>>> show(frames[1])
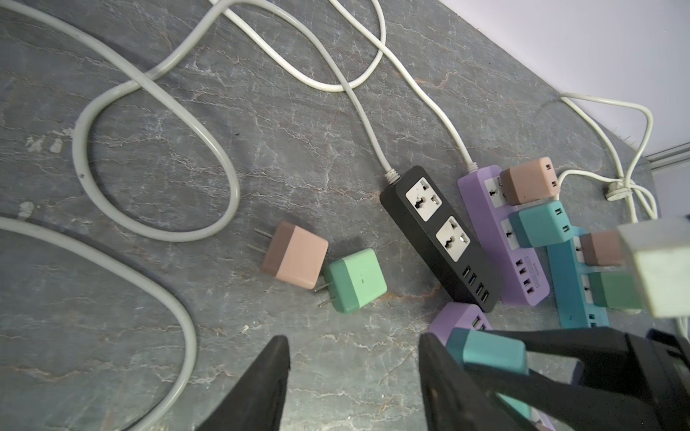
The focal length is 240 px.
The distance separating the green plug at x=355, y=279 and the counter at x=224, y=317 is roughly 4.2 inches.
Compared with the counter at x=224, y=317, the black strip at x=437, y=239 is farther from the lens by 2.2 inches.
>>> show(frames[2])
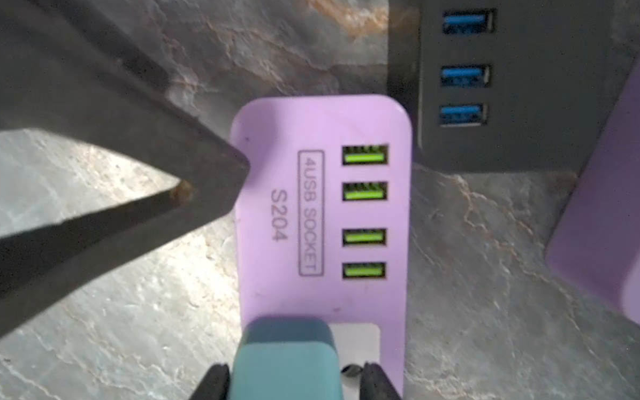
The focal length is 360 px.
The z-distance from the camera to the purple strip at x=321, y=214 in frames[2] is 4.0 inches.
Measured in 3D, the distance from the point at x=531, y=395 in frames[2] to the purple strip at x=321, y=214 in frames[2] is 4.8 inches.
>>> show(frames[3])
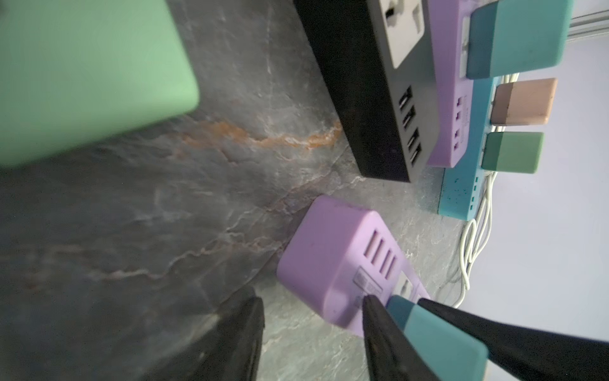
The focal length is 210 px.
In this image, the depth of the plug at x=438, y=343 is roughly 4.0 inches.
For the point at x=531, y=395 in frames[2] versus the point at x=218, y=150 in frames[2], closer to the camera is the point at x=218, y=150 in frames[2].
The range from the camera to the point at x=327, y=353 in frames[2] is 3.6 inches.
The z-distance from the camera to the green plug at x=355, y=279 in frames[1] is 8.2 inches.
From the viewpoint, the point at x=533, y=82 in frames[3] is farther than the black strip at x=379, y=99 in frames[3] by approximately 4.9 inches.
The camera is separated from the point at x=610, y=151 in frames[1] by 20.0 inches.
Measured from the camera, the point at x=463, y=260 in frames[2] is 5.6 inches away.
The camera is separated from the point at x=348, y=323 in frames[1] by 8.8 inches.
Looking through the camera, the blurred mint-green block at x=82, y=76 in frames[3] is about 1.3 inches away.
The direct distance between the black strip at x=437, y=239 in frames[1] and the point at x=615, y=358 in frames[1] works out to 5.4 inches.
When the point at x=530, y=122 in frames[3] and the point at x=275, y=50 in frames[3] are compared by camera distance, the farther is the point at x=530, y=122 in frames[3].
